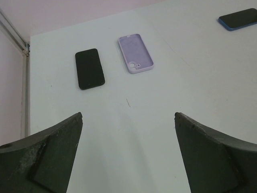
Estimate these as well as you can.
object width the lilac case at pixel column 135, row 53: 0.080 meters
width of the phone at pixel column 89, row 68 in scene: 0.071 meters
